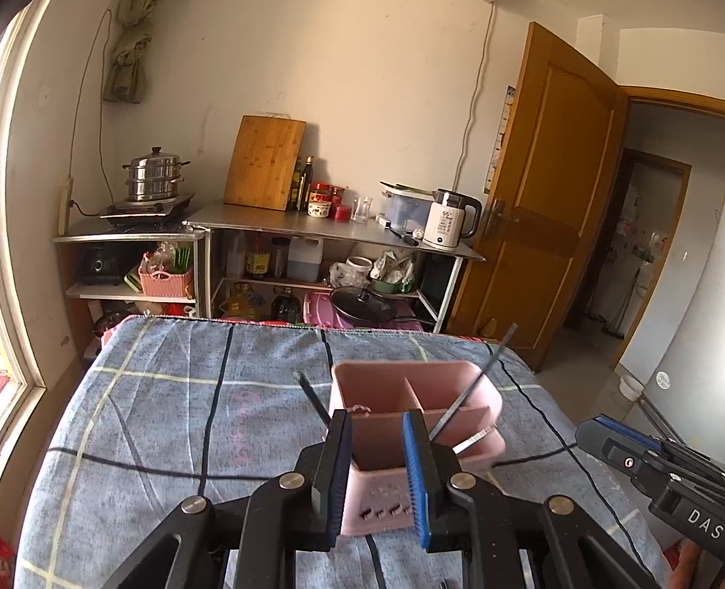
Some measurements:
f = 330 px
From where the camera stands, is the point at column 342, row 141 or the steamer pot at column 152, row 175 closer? the steamer pot at column 152, row 175
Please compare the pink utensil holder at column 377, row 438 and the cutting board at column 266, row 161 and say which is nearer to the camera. the pink utensil holder
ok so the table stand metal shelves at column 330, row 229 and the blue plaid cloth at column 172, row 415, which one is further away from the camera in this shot the table stand metal shelves
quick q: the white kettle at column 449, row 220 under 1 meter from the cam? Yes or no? no
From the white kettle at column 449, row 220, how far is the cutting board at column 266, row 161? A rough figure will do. 0.9 meters
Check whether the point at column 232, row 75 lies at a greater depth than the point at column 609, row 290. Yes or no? no
